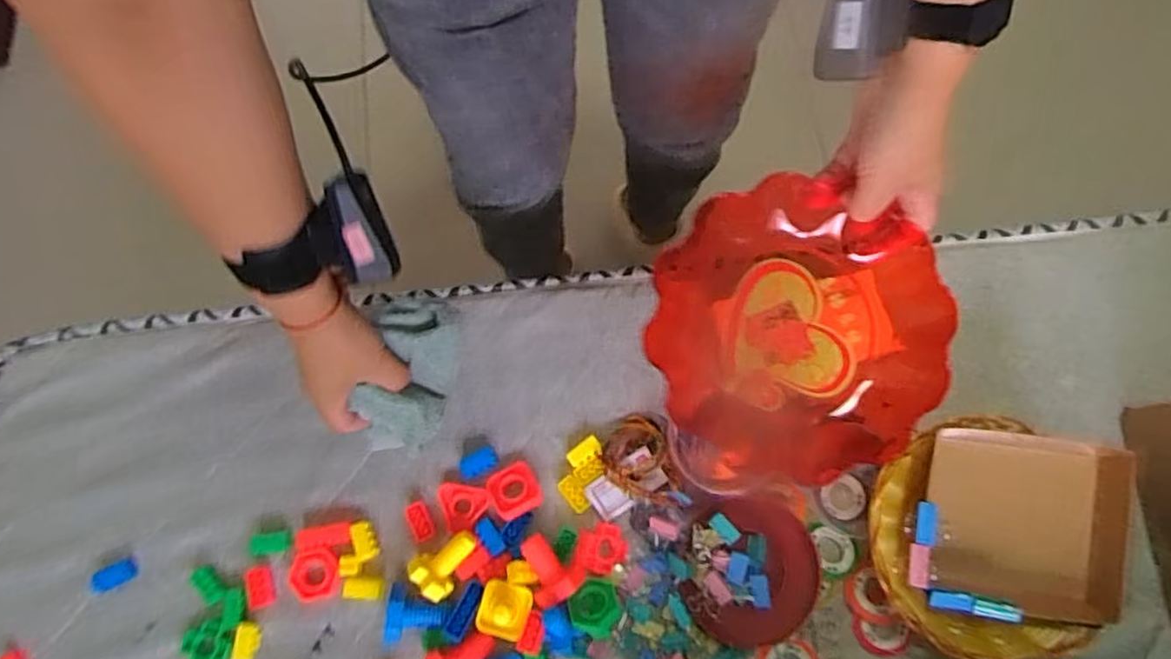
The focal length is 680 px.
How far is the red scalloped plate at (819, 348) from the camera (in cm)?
50.1
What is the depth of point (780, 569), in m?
0.55
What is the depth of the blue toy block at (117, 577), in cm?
60.2
